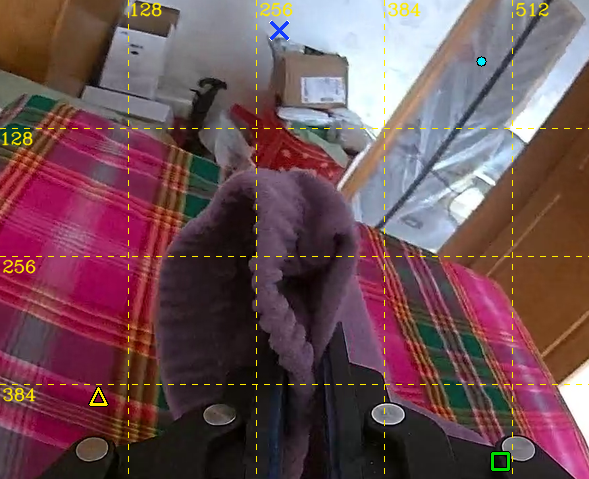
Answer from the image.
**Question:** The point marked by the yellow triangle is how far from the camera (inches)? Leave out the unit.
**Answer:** 8.5

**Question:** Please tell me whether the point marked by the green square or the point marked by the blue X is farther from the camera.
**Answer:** point marked by the blue X

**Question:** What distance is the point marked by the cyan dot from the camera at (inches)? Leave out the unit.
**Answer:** 61.5

